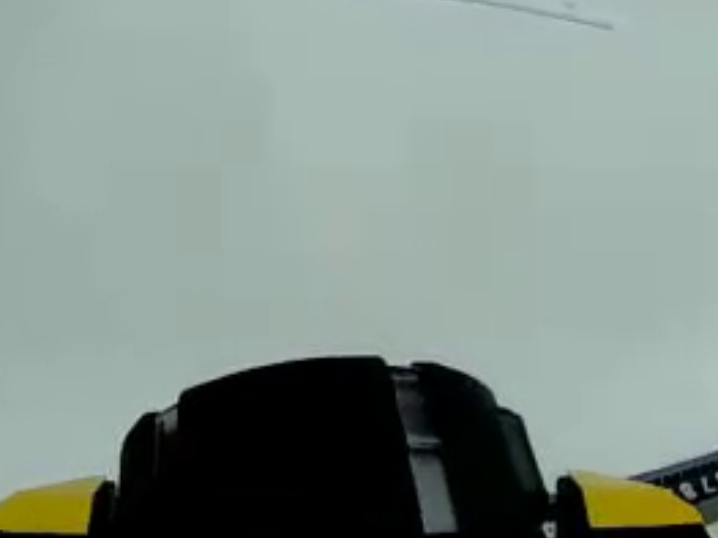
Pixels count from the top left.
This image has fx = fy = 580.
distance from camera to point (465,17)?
42.2 cm
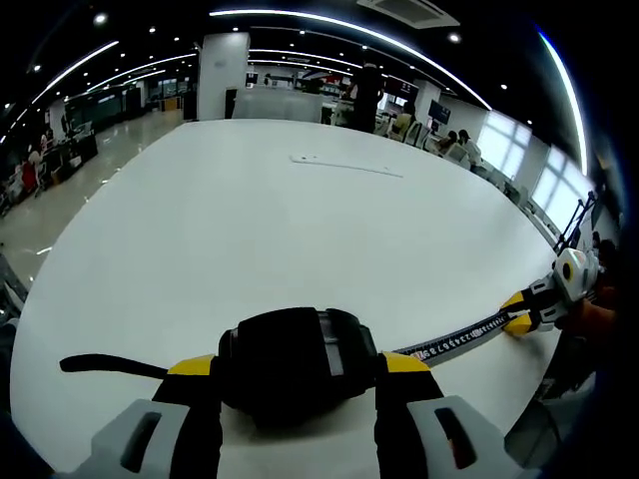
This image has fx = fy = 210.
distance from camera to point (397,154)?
71.1 cm
